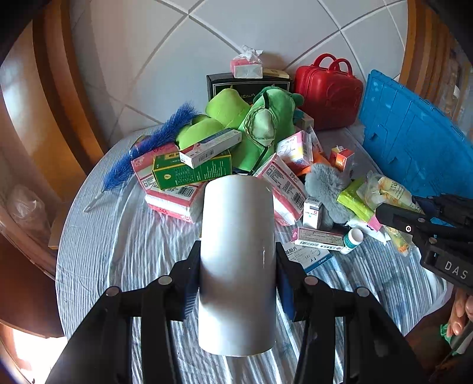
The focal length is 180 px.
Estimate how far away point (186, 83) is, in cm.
56.2
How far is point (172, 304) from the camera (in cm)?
6.5
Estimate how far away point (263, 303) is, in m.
0.079
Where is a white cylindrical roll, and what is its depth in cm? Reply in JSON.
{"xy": [236, 265], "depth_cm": 8.3}
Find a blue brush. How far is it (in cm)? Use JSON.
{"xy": [163, 134], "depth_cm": 39.1}
